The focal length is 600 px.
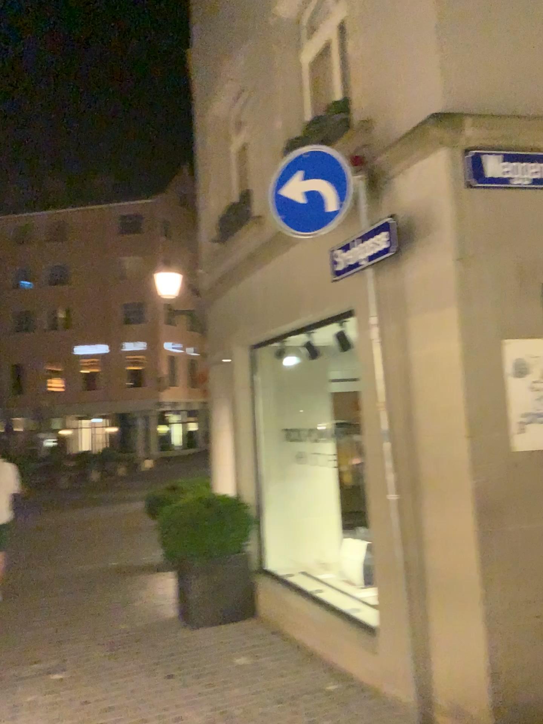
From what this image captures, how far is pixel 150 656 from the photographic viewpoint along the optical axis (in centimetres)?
461

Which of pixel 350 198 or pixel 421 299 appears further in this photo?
pixel 350 198

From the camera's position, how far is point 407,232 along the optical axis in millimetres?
3367

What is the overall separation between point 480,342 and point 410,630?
1684 mm

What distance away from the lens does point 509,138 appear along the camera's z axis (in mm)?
3133

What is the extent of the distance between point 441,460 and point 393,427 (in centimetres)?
31

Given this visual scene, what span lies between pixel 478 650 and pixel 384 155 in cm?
272

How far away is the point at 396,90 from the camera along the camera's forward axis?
12.2ft

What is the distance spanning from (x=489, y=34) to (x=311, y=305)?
7.05ft

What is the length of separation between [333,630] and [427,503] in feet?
5.33

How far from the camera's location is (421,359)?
336cm

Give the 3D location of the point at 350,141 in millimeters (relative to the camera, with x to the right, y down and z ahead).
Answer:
(551, -1457, 4141)

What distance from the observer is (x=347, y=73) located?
4.38 metres

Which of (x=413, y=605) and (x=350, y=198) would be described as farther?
(x=350, y=198)

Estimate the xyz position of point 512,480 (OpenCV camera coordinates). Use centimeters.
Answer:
(116, 61, 290)

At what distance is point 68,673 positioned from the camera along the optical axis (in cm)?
439

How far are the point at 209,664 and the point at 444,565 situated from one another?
2088 mm

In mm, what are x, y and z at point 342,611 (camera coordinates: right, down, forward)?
(530, 1891, 4453)

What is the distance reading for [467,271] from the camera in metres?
3.12

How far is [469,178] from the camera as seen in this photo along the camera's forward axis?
3.18 m
